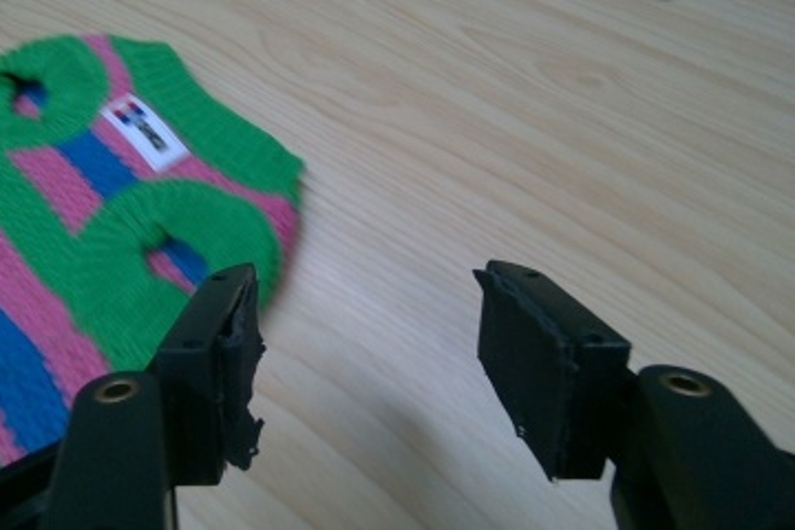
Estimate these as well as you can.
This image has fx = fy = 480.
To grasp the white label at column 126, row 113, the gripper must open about 0.016 m.
